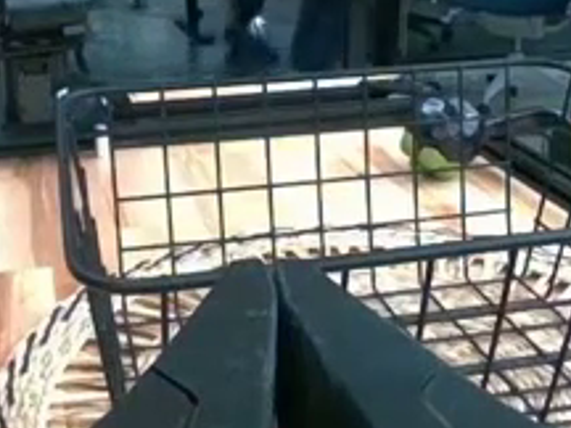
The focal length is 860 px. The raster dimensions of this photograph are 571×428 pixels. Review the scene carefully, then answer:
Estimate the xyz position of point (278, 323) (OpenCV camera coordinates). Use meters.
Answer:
(-0.001, 0.011, 0.087)

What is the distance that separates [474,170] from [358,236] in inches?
6.75

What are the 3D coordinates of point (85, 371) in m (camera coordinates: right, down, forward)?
(-0.102, 0.079, 0.431)

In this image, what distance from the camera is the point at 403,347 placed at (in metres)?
0.080

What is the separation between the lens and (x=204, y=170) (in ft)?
2.311

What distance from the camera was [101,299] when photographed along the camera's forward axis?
0.293 m

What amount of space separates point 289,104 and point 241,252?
1.036ft

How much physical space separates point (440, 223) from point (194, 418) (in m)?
0.553

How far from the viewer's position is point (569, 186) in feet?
2.137

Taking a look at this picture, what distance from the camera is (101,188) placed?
2.178 ft

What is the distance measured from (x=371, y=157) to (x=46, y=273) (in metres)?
0.315

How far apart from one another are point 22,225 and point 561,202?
0.389 m

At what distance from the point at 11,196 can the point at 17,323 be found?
0.193m

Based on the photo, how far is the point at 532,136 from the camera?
739 mm

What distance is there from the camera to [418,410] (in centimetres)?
6.8

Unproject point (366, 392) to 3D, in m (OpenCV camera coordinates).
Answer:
(0.006, 0.014, 0.071)

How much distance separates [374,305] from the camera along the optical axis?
50.3 centimetres

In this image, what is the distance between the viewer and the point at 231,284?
9.6 cm
